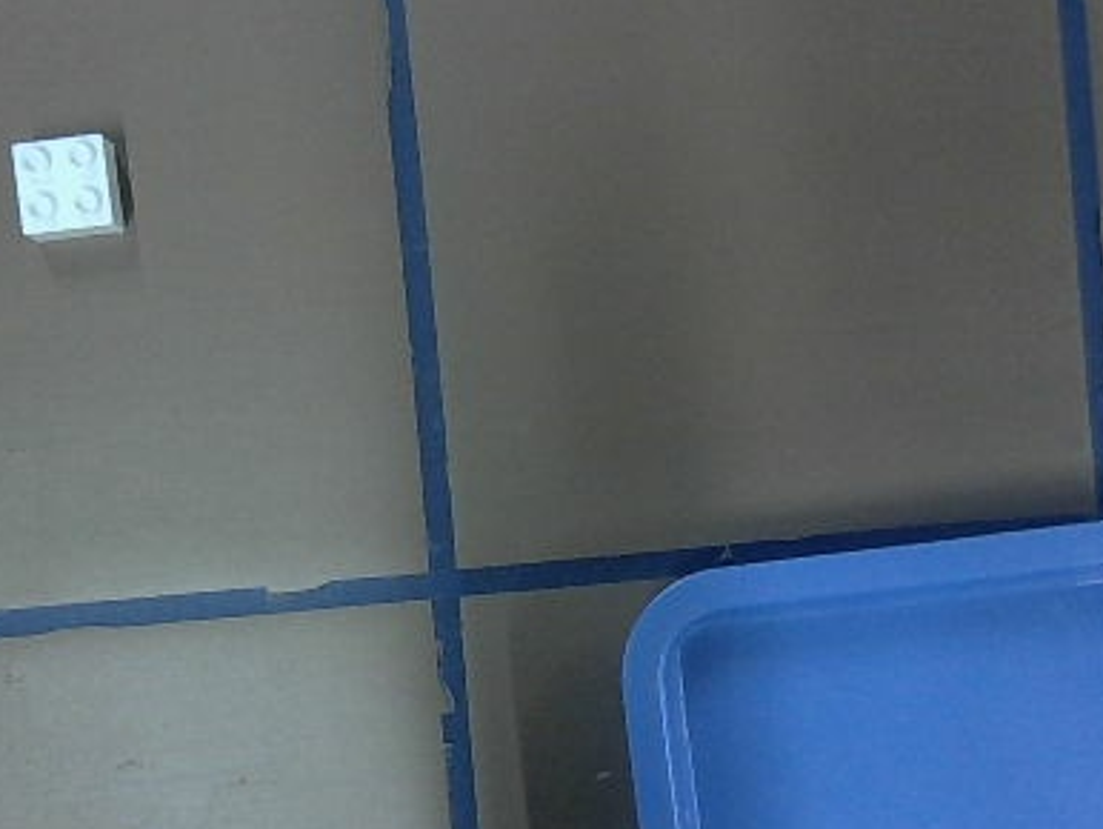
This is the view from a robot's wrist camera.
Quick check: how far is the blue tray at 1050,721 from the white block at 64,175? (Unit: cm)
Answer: 39.9 cm
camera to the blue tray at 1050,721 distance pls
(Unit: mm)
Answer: 475 mm
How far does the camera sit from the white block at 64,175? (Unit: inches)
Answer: 18.0 in
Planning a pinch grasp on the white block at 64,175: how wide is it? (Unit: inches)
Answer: 1.3 in
